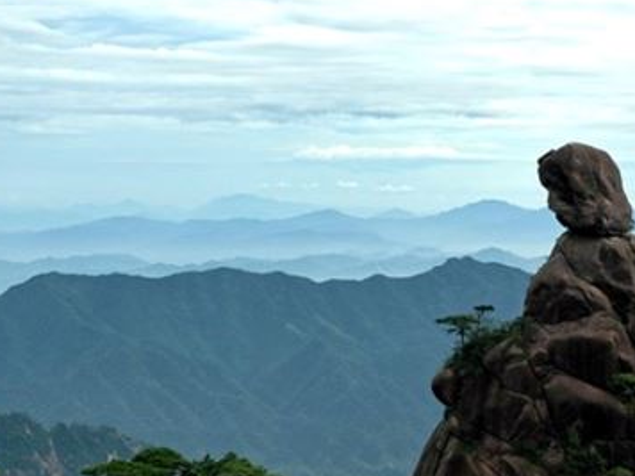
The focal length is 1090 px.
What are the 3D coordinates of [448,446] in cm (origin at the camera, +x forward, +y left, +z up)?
(5128, -622, -992)

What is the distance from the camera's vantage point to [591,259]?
5339cm

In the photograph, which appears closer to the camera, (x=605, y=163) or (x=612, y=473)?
(x=612, y=473)

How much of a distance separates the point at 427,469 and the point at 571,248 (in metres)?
13.2

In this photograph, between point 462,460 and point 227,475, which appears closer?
point 227,475

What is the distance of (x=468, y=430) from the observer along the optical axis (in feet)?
168

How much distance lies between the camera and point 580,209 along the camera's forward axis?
178ft

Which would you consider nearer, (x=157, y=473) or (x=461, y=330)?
(x=157, y=473)

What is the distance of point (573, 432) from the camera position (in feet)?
159

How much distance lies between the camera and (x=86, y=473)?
39431 mm

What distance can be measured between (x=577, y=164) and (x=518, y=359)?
1141 cm

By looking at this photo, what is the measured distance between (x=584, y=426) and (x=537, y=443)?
2.23m

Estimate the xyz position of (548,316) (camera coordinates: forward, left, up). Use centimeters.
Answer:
(5244, -1122, -381)

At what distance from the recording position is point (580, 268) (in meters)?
53.2

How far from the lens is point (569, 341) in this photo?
5000 cm

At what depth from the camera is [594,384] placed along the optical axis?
49507mm

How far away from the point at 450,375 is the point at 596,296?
8.13 meters

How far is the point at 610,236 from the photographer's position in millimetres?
54654

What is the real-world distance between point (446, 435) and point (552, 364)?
20.4 feet

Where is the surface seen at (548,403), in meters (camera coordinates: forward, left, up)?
(49.43, -10.61, -7.62)

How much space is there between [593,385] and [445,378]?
777cm
